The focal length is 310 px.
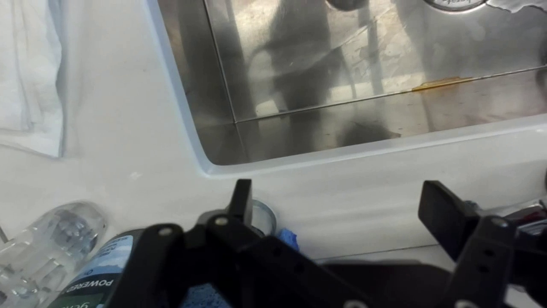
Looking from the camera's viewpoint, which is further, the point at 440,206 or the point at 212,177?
the point at 212,177

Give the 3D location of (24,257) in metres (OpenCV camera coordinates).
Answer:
(-0.182, 0.074, 0.227)

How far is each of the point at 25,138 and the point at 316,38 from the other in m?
0.297

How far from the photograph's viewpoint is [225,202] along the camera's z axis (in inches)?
9.89

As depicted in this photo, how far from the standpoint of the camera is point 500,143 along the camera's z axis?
0.223 m

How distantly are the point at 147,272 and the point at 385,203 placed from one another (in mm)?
198

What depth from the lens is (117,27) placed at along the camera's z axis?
205 mm

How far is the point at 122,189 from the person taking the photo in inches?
9.91

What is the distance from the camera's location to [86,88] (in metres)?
0.222

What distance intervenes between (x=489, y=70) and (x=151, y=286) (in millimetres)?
427

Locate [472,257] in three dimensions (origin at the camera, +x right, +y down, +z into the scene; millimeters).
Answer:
(56, 29, 89)

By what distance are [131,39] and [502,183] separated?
11.18 inches

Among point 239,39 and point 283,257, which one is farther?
point 239,39

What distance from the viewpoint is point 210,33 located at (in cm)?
36.5

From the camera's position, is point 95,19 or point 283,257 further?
point 95,19

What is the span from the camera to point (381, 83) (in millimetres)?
381

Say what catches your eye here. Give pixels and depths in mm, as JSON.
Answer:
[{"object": "handle", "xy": [530, 211], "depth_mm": 162}]

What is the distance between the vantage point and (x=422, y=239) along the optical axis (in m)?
0.256
